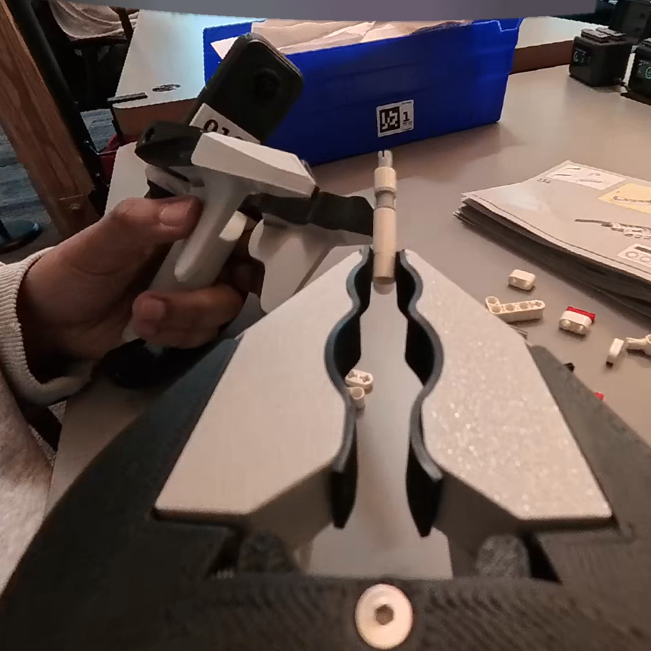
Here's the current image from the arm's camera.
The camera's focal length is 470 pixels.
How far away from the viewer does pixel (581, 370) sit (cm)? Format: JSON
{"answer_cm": 22.0}
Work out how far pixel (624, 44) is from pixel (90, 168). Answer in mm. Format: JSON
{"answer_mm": 752}
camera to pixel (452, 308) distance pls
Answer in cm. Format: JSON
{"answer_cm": 10.2}
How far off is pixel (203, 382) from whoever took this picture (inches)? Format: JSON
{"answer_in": 3.5}
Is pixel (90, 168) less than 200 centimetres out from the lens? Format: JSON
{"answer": true}
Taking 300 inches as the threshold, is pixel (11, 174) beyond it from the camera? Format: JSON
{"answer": false}
